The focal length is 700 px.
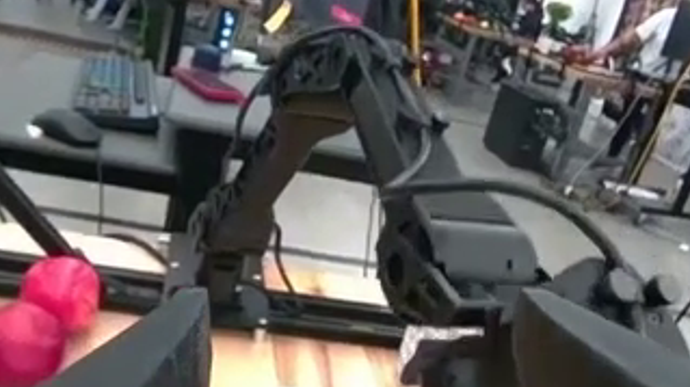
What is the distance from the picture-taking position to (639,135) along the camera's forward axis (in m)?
4.971

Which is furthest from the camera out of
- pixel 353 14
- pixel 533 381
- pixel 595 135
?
pixel 595 135

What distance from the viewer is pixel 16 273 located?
2.560 feet

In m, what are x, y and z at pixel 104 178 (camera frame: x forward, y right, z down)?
(1.056, -0.370, -0.023)

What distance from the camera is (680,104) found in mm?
4612

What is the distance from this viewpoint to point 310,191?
12.190 ft

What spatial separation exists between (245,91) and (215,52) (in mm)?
137

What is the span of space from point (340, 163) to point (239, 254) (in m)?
0.381

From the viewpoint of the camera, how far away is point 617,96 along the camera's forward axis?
5.140 m

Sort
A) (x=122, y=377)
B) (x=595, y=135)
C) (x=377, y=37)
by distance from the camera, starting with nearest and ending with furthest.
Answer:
1. (x=122, y=377)
2. (x=377, y=37)
3. (x=595, y=135)

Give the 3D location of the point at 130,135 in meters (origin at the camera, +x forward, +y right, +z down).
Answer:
(1.145, -0.357, -0.097)

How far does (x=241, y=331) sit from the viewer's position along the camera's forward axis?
81.1cm

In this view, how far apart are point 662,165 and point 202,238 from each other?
15.959 ft

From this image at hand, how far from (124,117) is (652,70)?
169.54 inches

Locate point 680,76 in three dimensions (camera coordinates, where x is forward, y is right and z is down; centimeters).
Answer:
(446.2, 208.2, -72.8)

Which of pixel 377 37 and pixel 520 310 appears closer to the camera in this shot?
pixel 520 310

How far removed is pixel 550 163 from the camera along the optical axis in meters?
5.129

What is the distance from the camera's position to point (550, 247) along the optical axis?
12.814 ft

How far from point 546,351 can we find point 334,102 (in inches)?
18.58

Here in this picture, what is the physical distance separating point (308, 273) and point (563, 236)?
134.07 inches

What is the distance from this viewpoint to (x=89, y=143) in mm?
1049

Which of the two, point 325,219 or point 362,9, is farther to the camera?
point 325,219

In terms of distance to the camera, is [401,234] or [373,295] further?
[373,295]
